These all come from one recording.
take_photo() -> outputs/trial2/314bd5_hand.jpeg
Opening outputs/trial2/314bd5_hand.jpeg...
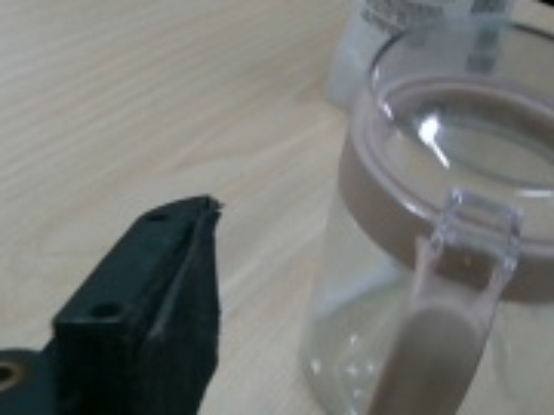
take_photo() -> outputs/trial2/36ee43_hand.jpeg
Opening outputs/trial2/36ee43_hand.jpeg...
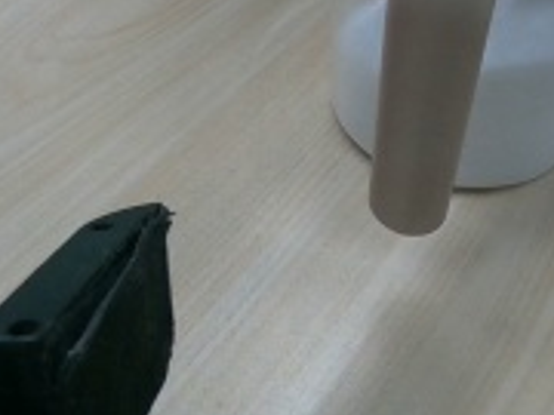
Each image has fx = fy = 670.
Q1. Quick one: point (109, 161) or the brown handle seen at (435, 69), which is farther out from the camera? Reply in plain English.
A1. Point (109, 161), I'd say.

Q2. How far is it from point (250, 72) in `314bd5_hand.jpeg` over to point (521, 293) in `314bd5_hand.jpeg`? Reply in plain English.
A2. I'd say 25.1 centimeters.

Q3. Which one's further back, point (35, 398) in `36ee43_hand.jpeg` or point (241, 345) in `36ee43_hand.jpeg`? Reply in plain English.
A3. I think point (241, 345) in `36ee43_hand.jpeg`.

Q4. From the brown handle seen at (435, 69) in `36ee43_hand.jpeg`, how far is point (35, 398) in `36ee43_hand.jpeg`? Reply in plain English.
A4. The distance is about 8.4 centimeters.

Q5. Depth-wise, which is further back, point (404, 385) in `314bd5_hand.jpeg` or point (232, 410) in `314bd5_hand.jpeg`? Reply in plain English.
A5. That would be point (232, 410) in `314bd5_hand.jpeg`.

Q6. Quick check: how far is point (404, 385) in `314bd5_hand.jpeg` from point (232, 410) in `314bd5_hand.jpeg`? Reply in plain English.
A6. Somewhere around 8.8 centimeters.

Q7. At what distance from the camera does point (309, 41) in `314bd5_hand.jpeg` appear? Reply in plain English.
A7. Looks like 41.1 centimeters.

